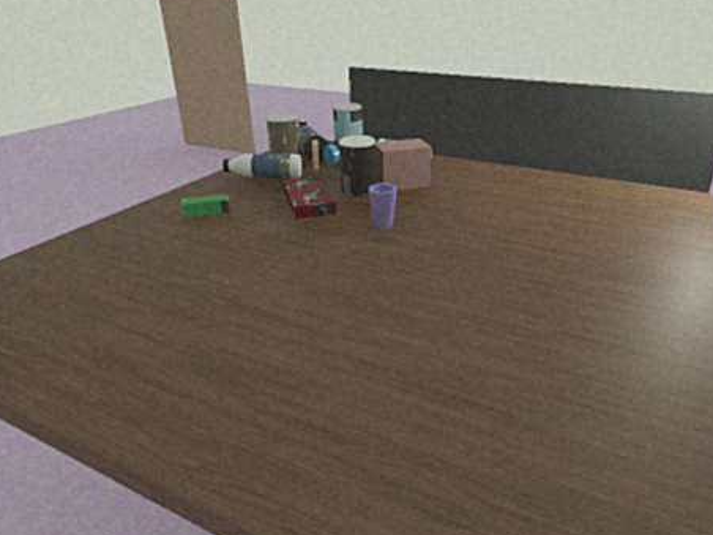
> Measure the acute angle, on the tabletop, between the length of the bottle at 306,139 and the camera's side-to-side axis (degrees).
69
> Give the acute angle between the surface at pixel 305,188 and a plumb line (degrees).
90
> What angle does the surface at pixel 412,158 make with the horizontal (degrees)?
90
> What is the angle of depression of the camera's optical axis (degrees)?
29
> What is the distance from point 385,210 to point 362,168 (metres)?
0.17
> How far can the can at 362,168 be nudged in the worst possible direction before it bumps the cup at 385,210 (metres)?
0.12
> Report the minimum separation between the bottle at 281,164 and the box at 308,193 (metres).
0.05
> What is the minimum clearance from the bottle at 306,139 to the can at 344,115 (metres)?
0.04
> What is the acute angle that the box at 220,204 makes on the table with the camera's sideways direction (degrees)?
13
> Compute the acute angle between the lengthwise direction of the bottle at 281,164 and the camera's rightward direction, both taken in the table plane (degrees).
7
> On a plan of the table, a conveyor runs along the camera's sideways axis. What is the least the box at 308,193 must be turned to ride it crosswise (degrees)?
14
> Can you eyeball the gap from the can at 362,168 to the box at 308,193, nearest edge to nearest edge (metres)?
0.03
